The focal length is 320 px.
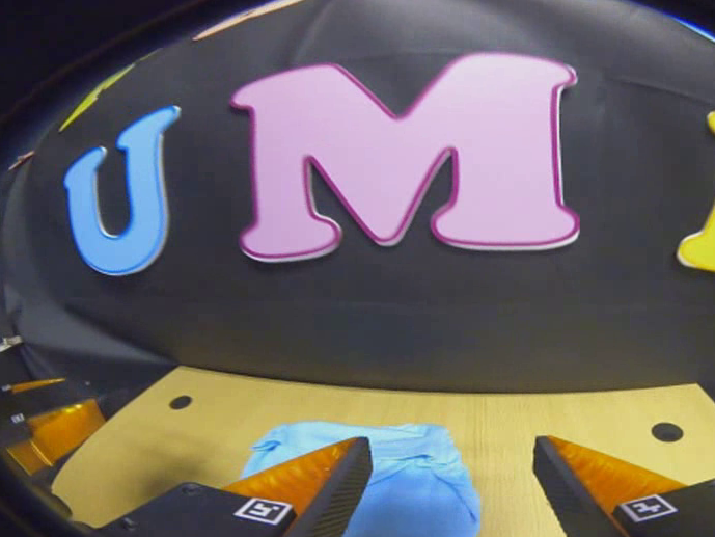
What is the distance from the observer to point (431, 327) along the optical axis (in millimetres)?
403

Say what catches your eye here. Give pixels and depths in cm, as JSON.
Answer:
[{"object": "shirt", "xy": [417, 483], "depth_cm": 29.0}, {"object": "black cloth wall", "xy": [447, 316], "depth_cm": 38.7}]

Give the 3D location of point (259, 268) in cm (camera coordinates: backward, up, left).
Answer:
(-42.0, 0.6, 13.7)

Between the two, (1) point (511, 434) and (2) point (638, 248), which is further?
(1) point (511, 434)

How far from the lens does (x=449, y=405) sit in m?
0.45

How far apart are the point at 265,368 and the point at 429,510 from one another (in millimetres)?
414

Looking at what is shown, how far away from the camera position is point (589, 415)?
0.34 metres

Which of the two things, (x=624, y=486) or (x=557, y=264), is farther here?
(x=557, y=264)

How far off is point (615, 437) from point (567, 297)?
265 millimetres

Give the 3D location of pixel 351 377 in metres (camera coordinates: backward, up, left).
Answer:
(-0.509, -0.207, 0.017)

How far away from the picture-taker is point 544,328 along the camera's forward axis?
0.35m

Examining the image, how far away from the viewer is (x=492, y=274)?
0.34 meters

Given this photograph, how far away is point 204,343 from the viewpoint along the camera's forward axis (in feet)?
1.89

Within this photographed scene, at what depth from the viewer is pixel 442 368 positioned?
443mm

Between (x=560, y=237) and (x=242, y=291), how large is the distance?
43.5 centimetres

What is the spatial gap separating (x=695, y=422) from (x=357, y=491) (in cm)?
57.4

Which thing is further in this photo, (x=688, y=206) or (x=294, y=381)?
(x=294, y=381)

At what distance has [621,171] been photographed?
22.6 cm
